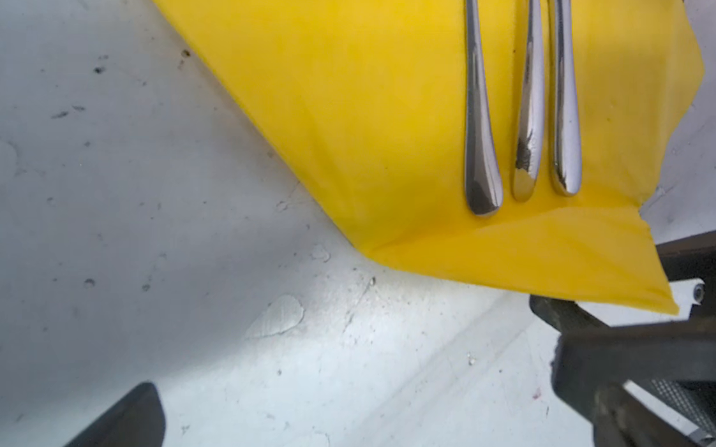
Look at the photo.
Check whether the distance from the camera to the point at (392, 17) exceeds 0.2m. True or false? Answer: false
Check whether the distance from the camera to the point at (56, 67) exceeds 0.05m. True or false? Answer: true
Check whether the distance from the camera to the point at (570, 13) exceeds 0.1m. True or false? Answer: true
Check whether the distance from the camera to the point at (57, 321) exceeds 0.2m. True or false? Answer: false
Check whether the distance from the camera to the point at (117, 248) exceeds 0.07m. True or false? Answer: true
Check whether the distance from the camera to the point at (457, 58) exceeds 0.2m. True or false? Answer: false
